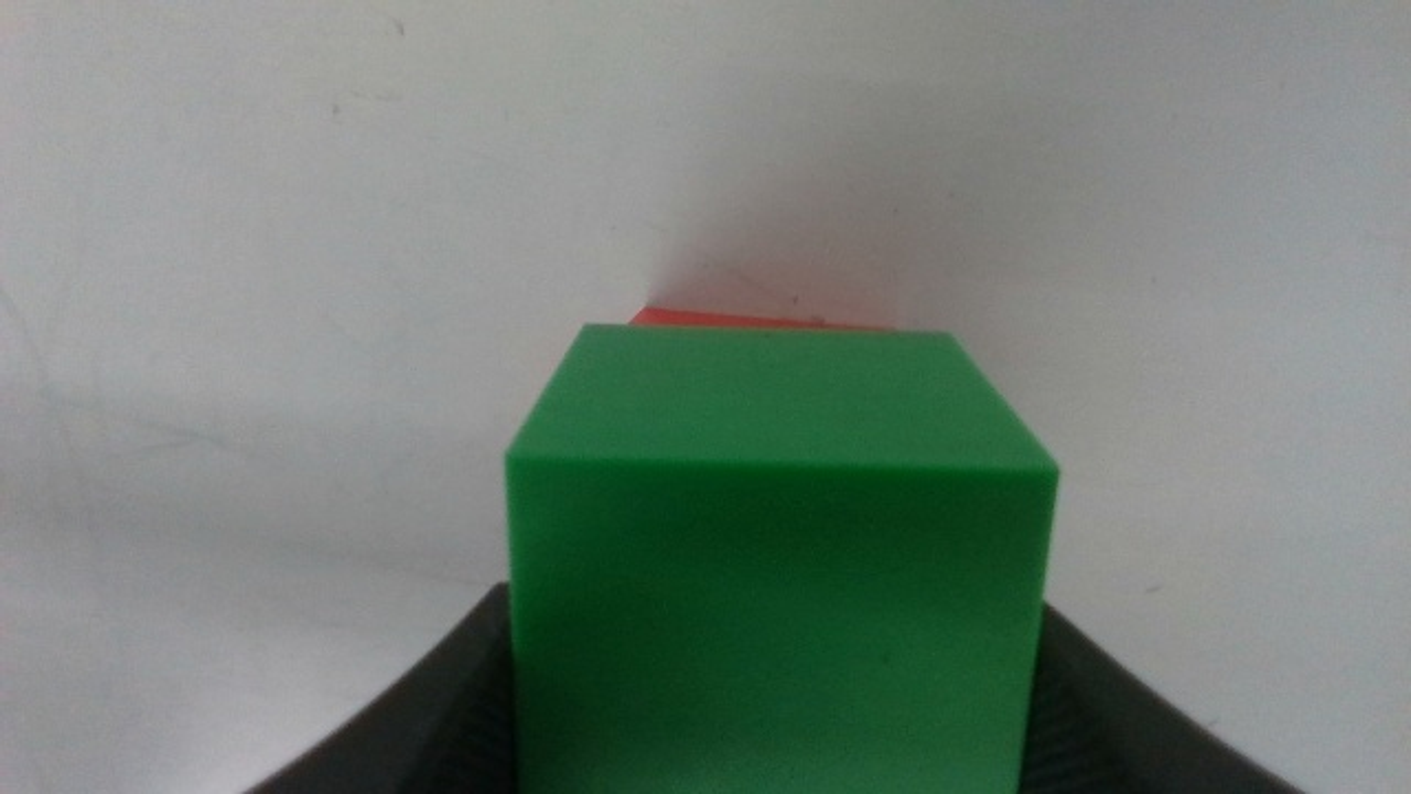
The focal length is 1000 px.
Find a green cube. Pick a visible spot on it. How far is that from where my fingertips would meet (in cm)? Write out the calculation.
Where the fingertips would meet: pixel (760, 661), depth ~ 11.9 cm
Green cube: pixel (785, 484), depth ~ 10.0 cm
Forward = object depth - fingertip depth = 10.0 - 11.9 = -1.9 cm
Right of the fingertips ~ 0.2 cm
Down from the fingertips ~ -2.3 cm
Total distance = sqrt(forward**2 + right**2 + down**2) = sqrt((-1.9)**2 + 0.2**2 + (-2.3)**2) = 3.0 cm
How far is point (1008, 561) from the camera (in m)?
0.101
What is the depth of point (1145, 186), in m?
0.191
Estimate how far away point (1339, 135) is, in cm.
18.6
